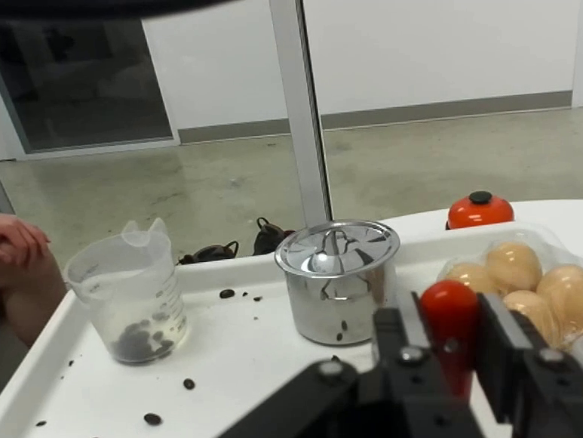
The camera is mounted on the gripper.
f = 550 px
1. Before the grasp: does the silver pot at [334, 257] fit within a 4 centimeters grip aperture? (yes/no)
No
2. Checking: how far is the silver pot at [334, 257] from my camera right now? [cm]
41.5 centimeters
